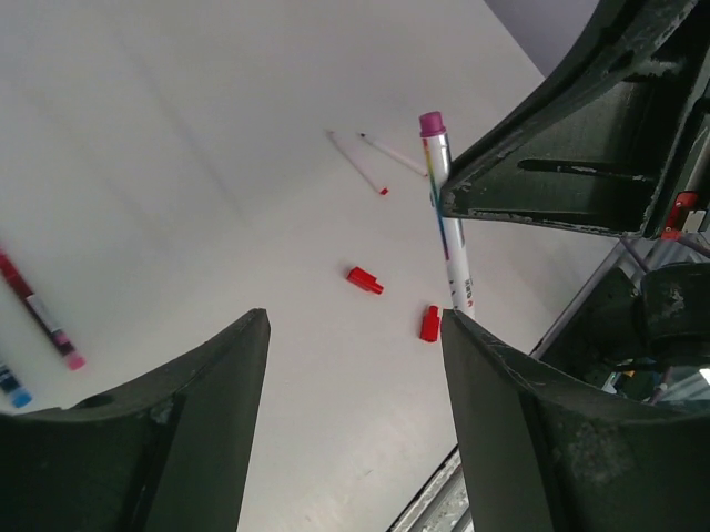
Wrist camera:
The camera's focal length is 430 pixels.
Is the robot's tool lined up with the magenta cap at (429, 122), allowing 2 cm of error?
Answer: No.
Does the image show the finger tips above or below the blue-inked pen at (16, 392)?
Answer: In the image, the finger tips are above the blue-inked pen at (16, 392).
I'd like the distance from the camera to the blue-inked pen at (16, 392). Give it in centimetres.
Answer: Roughly 27.5 cm from the viewpoint.
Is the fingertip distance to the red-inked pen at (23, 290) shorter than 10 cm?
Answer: No.
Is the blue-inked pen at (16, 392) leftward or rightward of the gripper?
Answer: For the blue-inked pen at (16, 392), it's left.
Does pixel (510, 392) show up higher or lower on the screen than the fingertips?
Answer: Pixel (510, 392) is lower in the picture.
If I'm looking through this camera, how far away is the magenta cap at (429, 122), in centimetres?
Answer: Roughly 16.7 cm.
